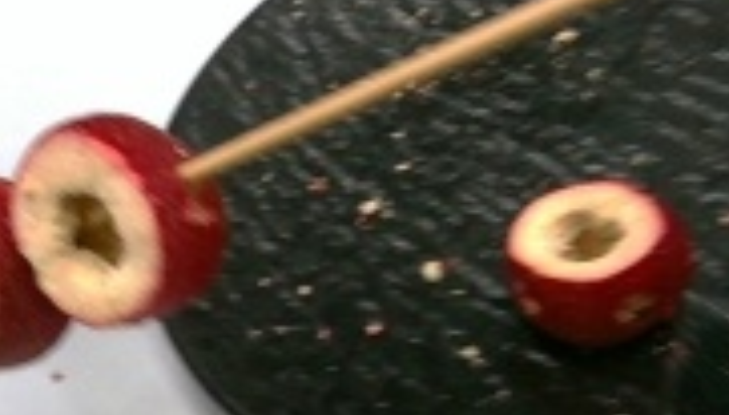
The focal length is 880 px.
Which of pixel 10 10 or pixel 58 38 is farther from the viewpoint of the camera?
pixel 10 10

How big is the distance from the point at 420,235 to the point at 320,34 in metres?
0.08

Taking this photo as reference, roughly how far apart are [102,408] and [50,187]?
4.18 inches

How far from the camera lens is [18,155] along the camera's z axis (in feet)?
0.98

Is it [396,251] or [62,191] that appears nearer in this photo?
[62,191]

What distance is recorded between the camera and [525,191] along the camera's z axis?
0.663ft

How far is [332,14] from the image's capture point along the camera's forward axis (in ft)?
0.85

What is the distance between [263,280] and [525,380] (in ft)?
0.21

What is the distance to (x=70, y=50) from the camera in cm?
34.0

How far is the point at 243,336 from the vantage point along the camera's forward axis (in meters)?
0.18

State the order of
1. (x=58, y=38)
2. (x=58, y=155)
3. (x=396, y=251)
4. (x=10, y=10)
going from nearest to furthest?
(x=58, y=155) < (x=396, y=251) < (x=58, y=38) < (x=10, y=10)

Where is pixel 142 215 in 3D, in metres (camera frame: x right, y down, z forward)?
(-0.028, 0.001, 0.108)

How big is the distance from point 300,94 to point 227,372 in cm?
9.6

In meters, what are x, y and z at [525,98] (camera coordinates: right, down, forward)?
(0.038, -0.026, 0.223)

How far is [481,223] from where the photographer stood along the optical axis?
0.649 ft

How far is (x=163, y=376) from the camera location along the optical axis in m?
0.20

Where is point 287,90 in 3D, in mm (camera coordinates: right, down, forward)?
(-22, -32, 244)

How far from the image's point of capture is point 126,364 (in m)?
0.21

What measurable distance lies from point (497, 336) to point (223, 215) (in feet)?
0.25

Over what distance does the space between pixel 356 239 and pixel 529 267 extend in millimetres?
53

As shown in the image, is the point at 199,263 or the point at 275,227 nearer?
the point at 199,263

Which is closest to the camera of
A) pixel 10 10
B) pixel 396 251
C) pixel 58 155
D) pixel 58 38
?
pixel 58 155

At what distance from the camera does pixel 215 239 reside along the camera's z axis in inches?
4.45
